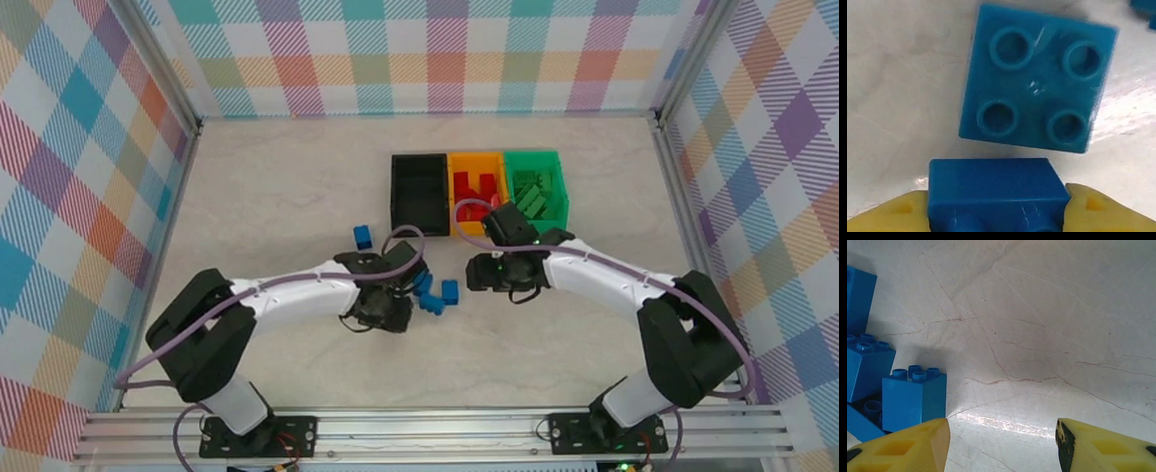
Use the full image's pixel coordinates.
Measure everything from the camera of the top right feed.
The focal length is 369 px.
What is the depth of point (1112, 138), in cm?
11.1
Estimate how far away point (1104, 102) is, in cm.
10.7
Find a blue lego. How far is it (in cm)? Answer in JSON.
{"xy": [997, 190], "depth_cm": 7.9}
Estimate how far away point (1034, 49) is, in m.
0.082
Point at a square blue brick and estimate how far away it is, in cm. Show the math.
Position in the image: (1036, 77)
Edge pixels: (967, 69), (1100, 92)
Apparent span = √((1100 - 967)² + (92 - 69)²) = 135 px
Actual span ≈ 3.1 cm
Depth = focal length · actual span / apparent span = 369 · 3.1 / 135 = 8.5 cm
